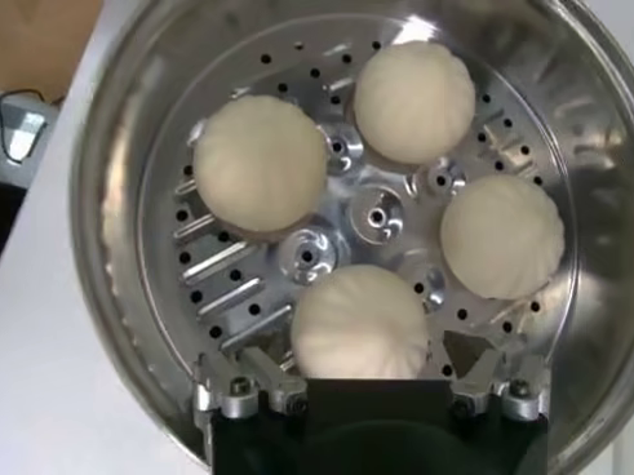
Query: Depth reading at the spot at pixel (x=203, y=159), in cm?
Result: 22.0 cm
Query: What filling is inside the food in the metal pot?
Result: The photo can't show what is inside it.
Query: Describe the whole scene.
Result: A wrist or gripper camera looks down into a round, shiny metal steamer holding four pale, pleated buns on a perforated base. The steamer sits on a whitish surface, with a brown area and a dark cable at the upper left. Dark gripper parts with metal joints show at the bottom edge.
Query: which of the spot at pixel (x=258, y=438) and the spot at pixel (x=49, y=387) does the camera see from farther away
Result: the spot at pixel (x=49, y=387)
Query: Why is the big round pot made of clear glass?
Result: It isn't glass; it's shiny metal.
